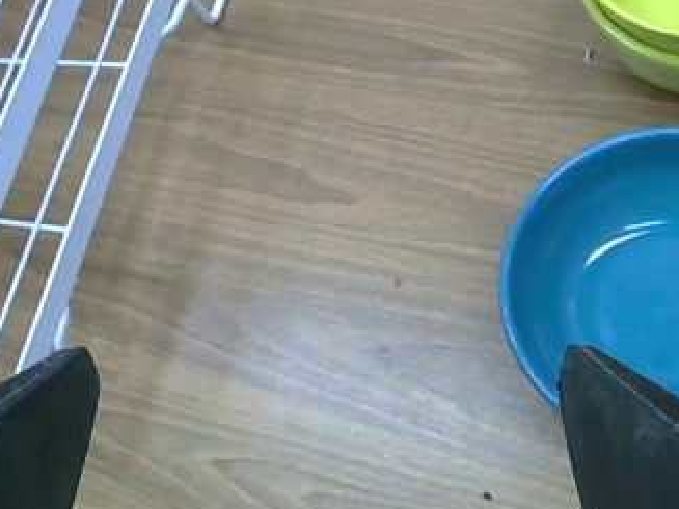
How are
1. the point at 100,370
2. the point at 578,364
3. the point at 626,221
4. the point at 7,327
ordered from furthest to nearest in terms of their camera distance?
the point at 7,327
the point at 100,370
the point at 626,221
the point at 578,364

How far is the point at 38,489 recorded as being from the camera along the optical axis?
12.4cm

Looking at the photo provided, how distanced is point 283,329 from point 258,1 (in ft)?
0.602

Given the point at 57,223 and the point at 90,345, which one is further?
the point at 57,223

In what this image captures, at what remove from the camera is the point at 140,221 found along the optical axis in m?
0.408

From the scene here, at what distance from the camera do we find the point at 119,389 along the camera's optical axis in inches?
14.88

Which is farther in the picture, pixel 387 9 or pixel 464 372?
pixel 387 9

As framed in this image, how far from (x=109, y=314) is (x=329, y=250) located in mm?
114

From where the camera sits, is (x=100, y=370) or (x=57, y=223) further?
(x=57, y=223)

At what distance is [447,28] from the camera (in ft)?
1.277

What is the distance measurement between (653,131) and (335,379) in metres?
0.159

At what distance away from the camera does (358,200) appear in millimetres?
372

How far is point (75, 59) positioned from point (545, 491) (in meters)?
0.342

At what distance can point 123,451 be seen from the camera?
14.39 inches

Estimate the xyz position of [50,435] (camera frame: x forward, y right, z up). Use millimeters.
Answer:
(130, -46, -29)

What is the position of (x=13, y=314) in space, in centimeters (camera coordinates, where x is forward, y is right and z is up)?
(41.3, -16.4, -3.0)

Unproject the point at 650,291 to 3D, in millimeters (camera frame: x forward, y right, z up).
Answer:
(305, 118, -14)

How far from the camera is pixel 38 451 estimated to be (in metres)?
0.124

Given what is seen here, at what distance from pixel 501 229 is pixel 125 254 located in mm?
184

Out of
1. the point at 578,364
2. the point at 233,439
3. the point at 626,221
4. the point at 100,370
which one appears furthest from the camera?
the point at 100,370

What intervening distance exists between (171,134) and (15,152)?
116 mm

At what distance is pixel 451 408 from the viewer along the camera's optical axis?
0.324 metres

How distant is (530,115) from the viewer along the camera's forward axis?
359 millimetres
